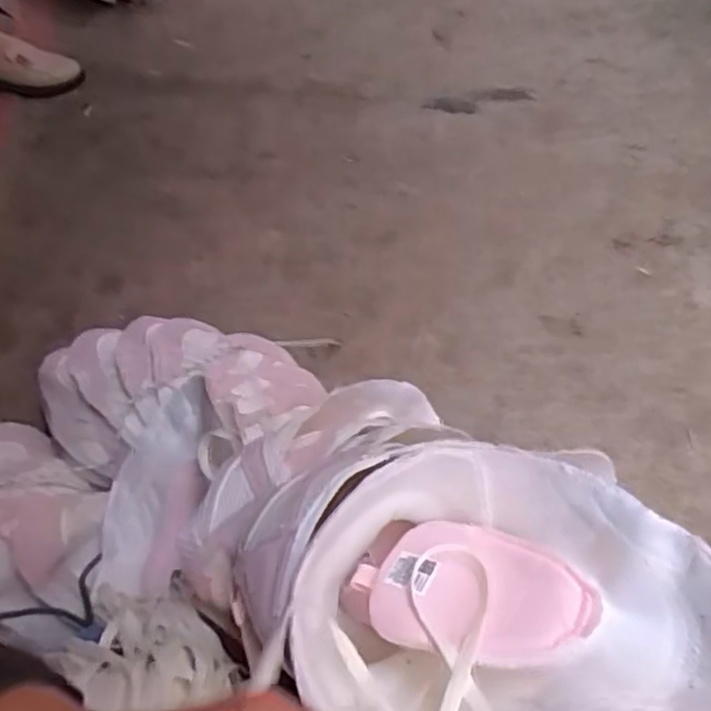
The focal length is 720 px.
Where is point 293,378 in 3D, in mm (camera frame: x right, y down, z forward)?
(-70, 27, 890)

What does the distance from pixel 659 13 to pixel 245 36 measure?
0.93 meters

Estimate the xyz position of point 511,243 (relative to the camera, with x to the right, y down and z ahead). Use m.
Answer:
(0.249, -0.179, 1.120)

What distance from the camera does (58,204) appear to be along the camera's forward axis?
137.5cm

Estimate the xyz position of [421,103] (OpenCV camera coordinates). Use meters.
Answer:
(0.128, -0.479, 1.353)

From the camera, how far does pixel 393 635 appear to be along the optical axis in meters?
0.39

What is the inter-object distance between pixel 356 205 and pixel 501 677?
38.66 inches

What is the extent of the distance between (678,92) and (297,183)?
728mm

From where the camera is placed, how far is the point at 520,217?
3.815 ft

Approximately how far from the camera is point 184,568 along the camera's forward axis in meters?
0.62

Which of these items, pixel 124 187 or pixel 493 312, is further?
pixel 124 187

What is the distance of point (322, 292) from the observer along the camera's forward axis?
109.7cm

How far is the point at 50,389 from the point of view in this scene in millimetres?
954

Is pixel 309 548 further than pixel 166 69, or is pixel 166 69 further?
pixel 166 69

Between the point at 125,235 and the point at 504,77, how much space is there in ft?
2.50

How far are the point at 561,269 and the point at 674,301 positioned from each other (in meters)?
0.17

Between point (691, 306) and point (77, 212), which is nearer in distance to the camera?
point (691, 306)

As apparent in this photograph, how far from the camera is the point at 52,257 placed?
1.27 m

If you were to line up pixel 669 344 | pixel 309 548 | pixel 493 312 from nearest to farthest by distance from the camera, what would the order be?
1. pixel 309 548
2. pixel 669 344
3. pixel 493 312

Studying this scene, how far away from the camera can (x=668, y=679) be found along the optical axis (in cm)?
34.2

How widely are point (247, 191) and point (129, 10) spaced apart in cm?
63.1

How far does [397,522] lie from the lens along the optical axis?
45.7cm

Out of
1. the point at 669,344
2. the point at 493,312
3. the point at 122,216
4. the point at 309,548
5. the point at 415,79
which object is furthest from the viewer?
the point at 415,79
